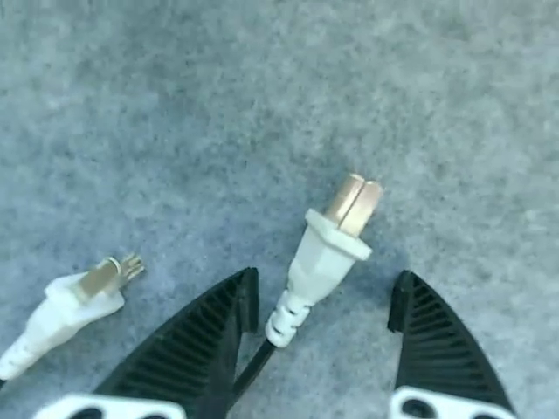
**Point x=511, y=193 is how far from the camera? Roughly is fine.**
0.13 m

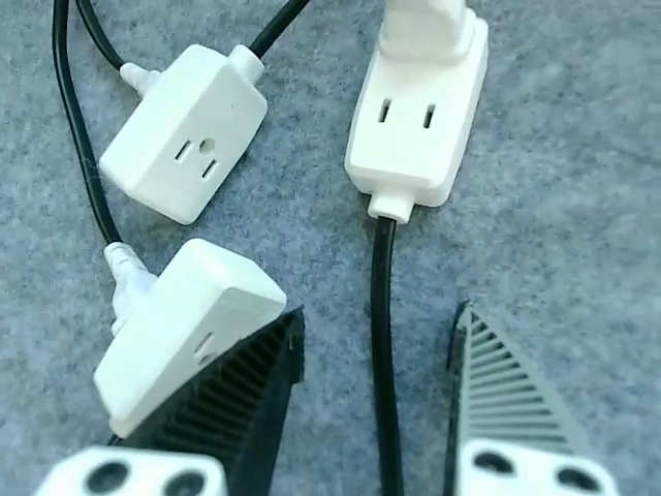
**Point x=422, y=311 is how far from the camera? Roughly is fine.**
0.15 m

